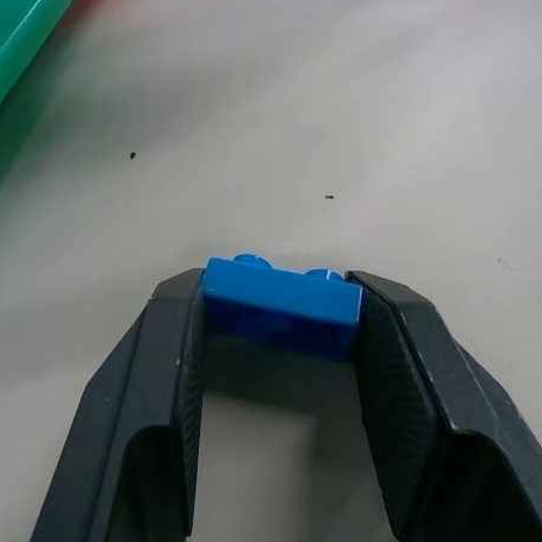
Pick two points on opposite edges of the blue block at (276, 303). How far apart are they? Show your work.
Actual span ~ 3.2 cm
Edges: (202, 287), (358, 321)
Span in the image = sqrt((358 - 202)**2 + (321 - 287)**2) = 160 px
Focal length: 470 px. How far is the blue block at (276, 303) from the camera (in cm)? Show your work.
Depth = focal length * actual span / span in the image = 470 * 3.2 / 160 = 9.4 cm
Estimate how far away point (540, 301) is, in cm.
10.1
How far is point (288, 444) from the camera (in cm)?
9.0
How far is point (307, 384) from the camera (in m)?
0.093
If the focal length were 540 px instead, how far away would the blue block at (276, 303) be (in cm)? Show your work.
Depth = focal length * actual span / span in the image = 540 * 3.2 / 160 = 10.8 cm
